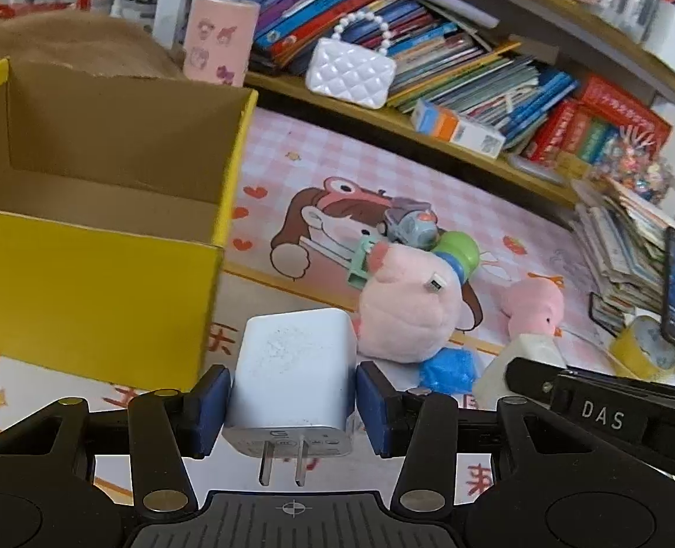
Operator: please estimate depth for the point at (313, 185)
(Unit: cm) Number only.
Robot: 47.7
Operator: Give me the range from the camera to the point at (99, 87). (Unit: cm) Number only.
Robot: 30.3
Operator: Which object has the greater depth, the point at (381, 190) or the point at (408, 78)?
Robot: point at (408, 78)
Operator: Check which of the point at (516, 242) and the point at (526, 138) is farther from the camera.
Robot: point at (526, 138)
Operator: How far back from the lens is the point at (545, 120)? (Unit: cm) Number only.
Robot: 65.1
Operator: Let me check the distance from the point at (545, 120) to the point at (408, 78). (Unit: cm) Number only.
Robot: 24.6
